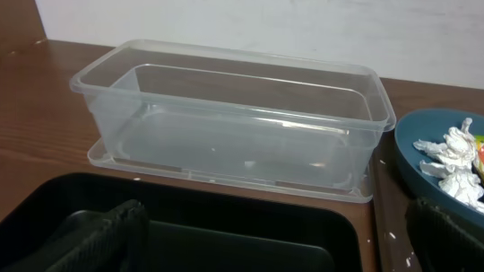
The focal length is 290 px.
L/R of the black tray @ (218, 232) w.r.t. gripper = left
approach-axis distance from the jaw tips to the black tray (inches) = 4.7
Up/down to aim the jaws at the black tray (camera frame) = down
